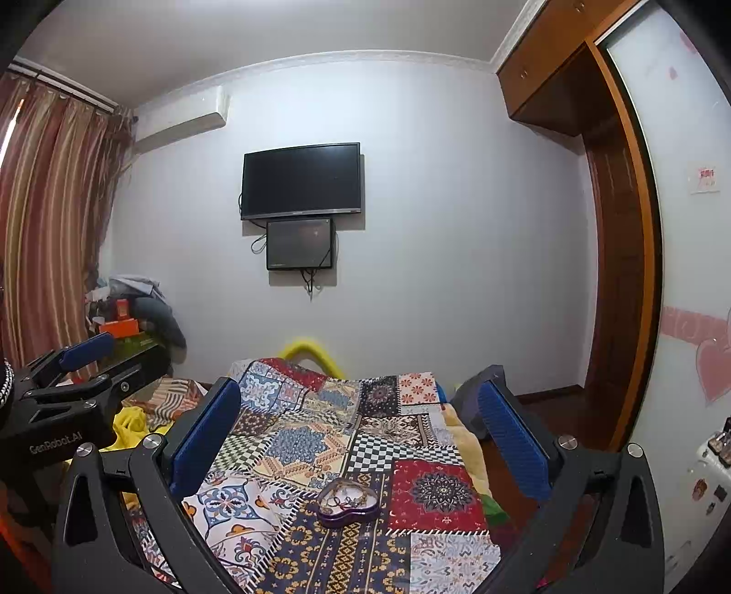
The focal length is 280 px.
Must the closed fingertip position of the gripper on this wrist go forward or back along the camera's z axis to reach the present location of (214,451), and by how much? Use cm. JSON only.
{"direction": "back", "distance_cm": 4.2}

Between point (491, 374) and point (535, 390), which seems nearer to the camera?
point (491, 374)

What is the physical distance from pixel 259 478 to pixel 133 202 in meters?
2.29

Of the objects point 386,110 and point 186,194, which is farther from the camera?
point 186,194

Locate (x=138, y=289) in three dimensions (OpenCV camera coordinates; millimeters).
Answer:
(-1436, -88, 1456)

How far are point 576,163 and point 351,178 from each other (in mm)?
1745

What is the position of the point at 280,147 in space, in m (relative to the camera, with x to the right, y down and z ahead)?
(-0.483, -0.982, 1.553)

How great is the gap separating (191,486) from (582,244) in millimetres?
2299

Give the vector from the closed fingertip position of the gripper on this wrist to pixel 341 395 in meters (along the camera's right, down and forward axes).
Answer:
(-0.054, 0.292, 0.830)

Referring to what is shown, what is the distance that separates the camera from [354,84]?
147.7 cm

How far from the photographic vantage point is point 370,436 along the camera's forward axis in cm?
60.1

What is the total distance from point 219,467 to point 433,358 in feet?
4.70

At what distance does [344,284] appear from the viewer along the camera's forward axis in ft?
5.38

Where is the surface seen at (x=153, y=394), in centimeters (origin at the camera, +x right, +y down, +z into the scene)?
(-96.2, 43.8, 103.4)

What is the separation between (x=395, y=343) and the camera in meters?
1.67

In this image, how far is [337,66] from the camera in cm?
145.9

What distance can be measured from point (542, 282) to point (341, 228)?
1.35 m

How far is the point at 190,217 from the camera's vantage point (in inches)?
64.02

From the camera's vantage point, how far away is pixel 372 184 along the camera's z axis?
156.3 centimetres

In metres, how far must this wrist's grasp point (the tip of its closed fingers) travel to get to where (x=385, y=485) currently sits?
0.42

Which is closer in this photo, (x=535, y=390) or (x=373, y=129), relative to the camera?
(x=373, y=129)

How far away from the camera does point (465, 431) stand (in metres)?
0.69

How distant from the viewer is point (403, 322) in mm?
1653

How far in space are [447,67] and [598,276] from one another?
6.111 ft

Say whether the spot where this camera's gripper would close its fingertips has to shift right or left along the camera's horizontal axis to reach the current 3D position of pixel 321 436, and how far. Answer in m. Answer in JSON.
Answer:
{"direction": "left", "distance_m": 0.078}
